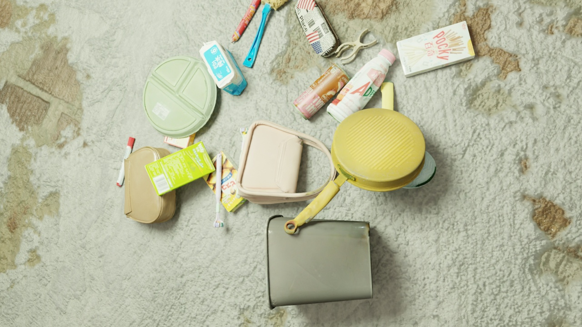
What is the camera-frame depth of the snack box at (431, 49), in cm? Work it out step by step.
Edge pixels: (399, 59), (471, 39)
True size across the line of sight ≈ 17.0 cm
Size in the image = √((471 - 399)² + (59 - 39)²) = 75 px
Focal length ≈ 420 px
Distance from the camera = focal length · true size / size in the image = 420 · 17.0 / 75 = 95.2 cm
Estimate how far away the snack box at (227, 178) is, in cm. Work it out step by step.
Edge pixels: (221, 151), (231, 212)
True size across the line of sight ≈ 16.0 cm
Size in the image = √((231 - 221)² + (212 - 151)²) = 62 px
Distance from the camera = focal length · true size / size in the image = 420 · 16.0 / 62 = 108.4 cm
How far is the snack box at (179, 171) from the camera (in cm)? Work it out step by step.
Edge pixels: (151, 181), (208, 155)
True size across the line of sight ≈ 16.1 cm
Size in the image = √((208 - 151)² + (181 - 155)²) = 63 px
Distance from the camera = focal length · true size / size in the image = 420 · 16.1 / 63 = 107.3 cm
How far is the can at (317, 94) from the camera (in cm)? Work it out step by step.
Edge pixels: (299, 112), (344, 70)
True size across the line of sight ≈ 14.9 cm
Size in the image = √((344 - 299)² + (112 - 70)²) = 62 px
Distance from the camera = focal length · true size / size in the image = 420 · 14.9 / 62 = 100.9 cm
